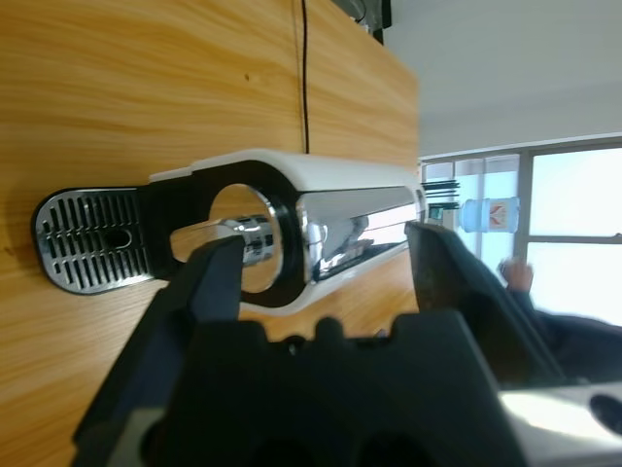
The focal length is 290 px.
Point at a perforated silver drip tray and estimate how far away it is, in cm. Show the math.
Pixel: (87, 229)
Edges: (80, 189), (100, 292)
Size in pixels = √((100 - 80)² + (292 - 189)²) = 105 px
Real size ≈ 8.2 cm
Depth = focal length · real size / size in pixels = 290 · 8.2 / 105 = 22.6 cm
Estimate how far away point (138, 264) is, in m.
0.258
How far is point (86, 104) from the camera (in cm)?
24.0
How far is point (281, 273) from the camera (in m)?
0.164
